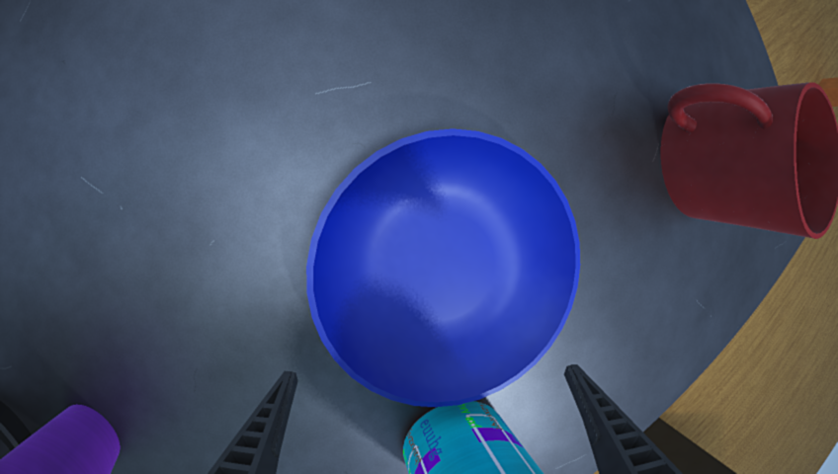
Of the bowl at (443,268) and pixel (86,46), the manipulator's fingertips sit nearer to the bowl.
Measured along the approach axis, the fingertips are short of the mug at (753,156) by 5.5 cm.
Along the gripper's pointing direction, pixel (116,274) lies ahead of the fingertips by 4.9 cm.
To line the gripper up with the mug at (753,156), it should move 17.7 cm right and 7.6 cm up.
Centering the claw on pixel (116,274) means moving it 16.7 cm left and 1.4 cm up.
In this image, pixel (110,251) sits on the gripper's left.
Relative to the camera, pixel (110,251) sits at a depth of 17.2 cm.
